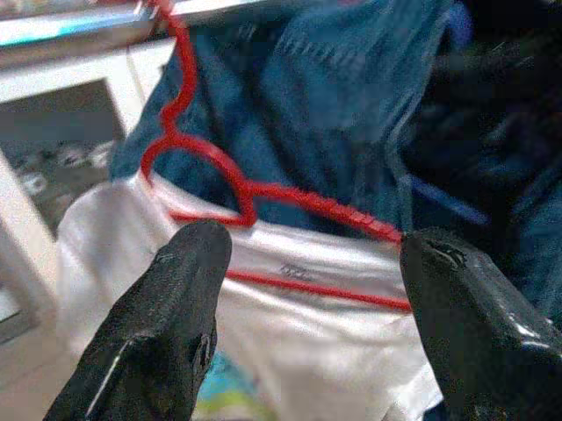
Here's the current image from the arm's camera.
**I'd like the distance from the camera to pixel column 494, row 351. [cm] Return JSON.**
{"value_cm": 6.1}

**Estimate the distance between the camera and pixel column 294, row 245. [cm] Return JSON.**
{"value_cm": 22.1}

**From this vantage point, how far off is pixel column 179, row 24, in cm? Return JSON.**
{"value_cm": 16.1}

**Depth-wise, which is further back, pixel column 89, row 218 or pixel column 461, row 387? Return JSON.**
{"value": "pixel column 89, row 218"}

**How much distance separates the camera from pixel column 99, row 24, in cm? Return JSON.**
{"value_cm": 15.0}

**Camera distance of pixel column 339, row 303, in cm? Return JSON.**
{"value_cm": 23.3}

**Please estimate how far pixel column 294, row 245 lies from pixel column 461, row 387. [cm] Return JSON.**
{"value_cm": 15.1}

